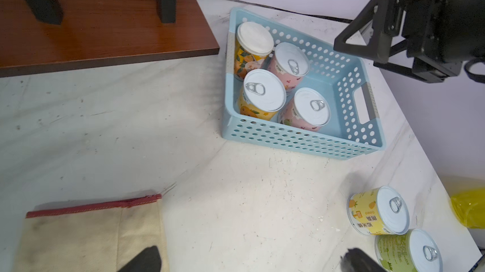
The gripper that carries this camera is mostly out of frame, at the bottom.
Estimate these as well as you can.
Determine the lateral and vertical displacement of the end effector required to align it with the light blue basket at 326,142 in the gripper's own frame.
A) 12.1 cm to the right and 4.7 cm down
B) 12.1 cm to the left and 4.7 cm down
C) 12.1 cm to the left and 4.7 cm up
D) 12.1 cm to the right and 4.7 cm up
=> A) 12.1 cm to the right and 4.7 cm down
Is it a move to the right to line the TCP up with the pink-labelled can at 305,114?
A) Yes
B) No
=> A) Yes
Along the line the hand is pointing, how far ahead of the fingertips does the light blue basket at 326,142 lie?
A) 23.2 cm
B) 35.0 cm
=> A) 23.2 cm
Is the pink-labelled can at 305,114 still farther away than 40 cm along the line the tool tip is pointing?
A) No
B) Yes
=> A) No
